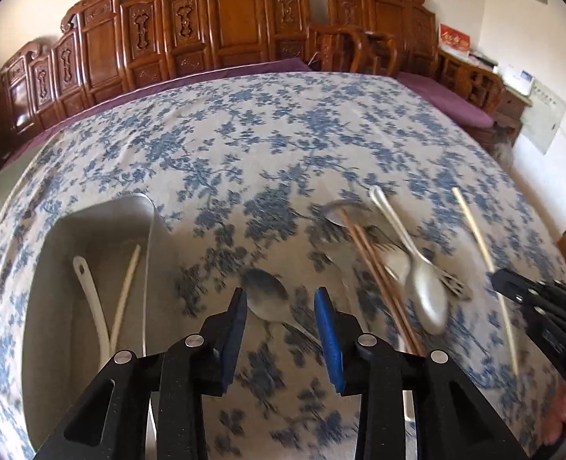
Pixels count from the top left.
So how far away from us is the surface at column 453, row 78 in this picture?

The depth at the surface at column 453, row 78 is 0.910 meters.

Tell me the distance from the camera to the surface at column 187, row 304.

In this image, the depth of the surface at column 187, row 304 is roughly 0.168 meters.

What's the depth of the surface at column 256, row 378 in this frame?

From where the picture was taken, the surface at column 256, row 378 is about 0.137 meters away.

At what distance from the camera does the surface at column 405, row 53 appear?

The surface at column 405, row 53 has a depth from the camera of 0.978 meters.

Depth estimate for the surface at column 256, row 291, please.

The surface at column 256, row 291 appears at a camera distance of 0.176 meters.

